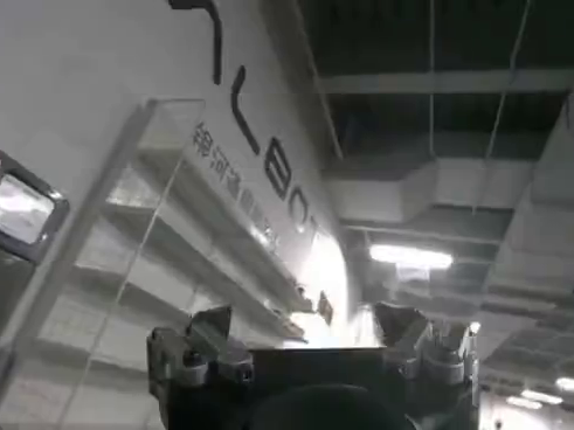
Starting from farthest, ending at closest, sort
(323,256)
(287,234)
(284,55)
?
(323,256), (287,234), (284,55)

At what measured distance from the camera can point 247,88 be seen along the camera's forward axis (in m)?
3.080

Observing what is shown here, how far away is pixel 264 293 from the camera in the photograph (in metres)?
4.031

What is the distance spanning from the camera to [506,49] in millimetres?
3399

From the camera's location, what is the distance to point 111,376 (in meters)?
2.062

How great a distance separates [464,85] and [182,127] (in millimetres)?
2752

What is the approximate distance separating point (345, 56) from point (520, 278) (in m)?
4.475

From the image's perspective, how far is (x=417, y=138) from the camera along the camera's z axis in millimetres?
5042

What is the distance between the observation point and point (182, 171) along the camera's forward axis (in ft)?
6.837

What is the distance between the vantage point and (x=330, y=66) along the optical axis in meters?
4.117

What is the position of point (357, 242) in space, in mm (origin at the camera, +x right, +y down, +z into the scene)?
(1297, 508, 7151)

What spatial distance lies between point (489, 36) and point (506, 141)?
1468 mm

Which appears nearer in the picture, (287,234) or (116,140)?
(116,140)

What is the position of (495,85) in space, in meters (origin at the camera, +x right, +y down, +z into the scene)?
(1.899, -1.176, 3.514)

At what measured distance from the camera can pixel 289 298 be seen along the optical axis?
14.136 ft

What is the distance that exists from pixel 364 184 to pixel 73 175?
387.3 centimetres

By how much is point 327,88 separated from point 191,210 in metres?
2.380

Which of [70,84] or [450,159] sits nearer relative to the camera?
[70,84]

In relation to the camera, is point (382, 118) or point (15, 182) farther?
point (382, 118)

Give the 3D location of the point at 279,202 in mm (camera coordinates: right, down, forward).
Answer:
(-71, -125, 4018)

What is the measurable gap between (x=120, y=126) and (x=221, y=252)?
1.357 meters

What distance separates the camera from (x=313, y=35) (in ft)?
13.233

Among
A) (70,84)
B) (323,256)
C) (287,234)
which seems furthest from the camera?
(323,256)
